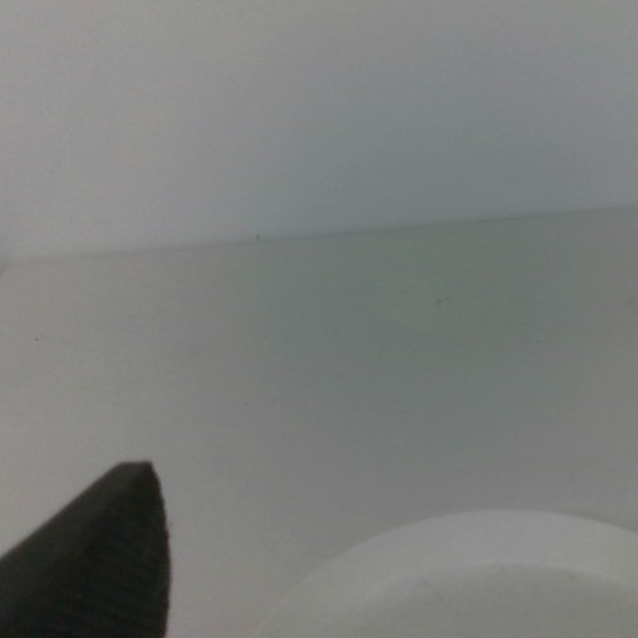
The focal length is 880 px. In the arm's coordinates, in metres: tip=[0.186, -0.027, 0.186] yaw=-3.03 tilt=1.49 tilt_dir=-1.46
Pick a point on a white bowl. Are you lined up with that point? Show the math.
White bowl: at (483, 570)
Where the gripper would land, going straight down: below the picture
Error right in the picture ≈ 0.027 m
Error up in the picture ≈ 0.171 m
Picture right, in the arm's axes = (cos(yaw), sin(yaw)) = (cos(-3.03), sin(-3.03)) = (-0.994, -0.111)
Picture up, in the arm's axes = (-sin(yaw), cos(yaw)) = (0.111, -0.994)
Move = error right · picture right + error up · picture up = 0.027 · (-0.994, -0.111) + 0.171 · (0.111, -0.994) = (-0.008, -0.173) m
Goal = tip + move = (0.186, -0.027) + (-0.008, -0.173) = (0.178, -0.200) m
Distance to move = √((-0.008)² + (-0.173)²) = 0.173 m
Lined up (within 0.02 m)? 0.173 ≥ 0.02, so no
